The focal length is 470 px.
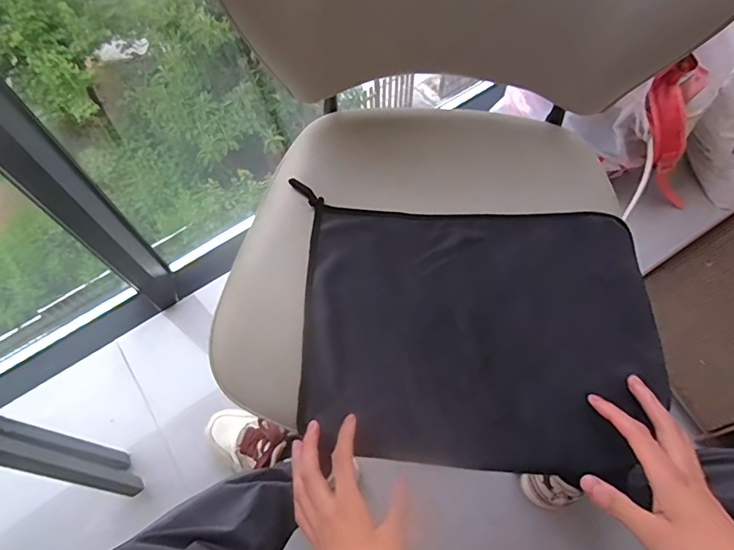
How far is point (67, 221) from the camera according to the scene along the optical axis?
2.227 ft

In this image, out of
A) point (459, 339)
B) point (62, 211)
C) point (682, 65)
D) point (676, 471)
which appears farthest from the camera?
point (682, 65)

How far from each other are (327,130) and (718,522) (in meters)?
0.564

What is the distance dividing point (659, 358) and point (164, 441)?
0.822 metres

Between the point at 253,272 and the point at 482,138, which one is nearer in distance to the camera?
the point at 253,272

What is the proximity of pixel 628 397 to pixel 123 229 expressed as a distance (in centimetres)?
78.8

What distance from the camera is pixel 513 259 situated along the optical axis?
52.8 cm

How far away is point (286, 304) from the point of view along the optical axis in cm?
52.0

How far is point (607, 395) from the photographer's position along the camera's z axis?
458 mm

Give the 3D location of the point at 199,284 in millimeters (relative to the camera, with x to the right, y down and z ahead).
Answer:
(-384, 22, 1061)

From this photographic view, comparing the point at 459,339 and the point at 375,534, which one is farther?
the point at 459,339

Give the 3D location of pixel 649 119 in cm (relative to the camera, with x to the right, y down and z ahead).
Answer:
(52.5, -29.1, 90.7)

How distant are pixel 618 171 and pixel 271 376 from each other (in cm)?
86.3

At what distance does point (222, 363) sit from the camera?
0.499 m

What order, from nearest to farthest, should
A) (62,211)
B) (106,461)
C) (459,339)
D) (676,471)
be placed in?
(676,471) → (459,339) → (62,211) → (106,461)

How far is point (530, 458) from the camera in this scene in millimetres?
452

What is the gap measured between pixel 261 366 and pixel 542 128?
1.603 ft

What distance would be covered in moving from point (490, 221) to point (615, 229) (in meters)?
0.137

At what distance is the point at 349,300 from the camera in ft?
1.667

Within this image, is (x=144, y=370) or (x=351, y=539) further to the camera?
(x=144, y=370)

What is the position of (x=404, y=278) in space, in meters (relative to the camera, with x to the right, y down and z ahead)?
(0.041, 0.004, 0.531)

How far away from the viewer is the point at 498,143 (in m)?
0.678

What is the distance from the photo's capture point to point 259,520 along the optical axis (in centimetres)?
57.2
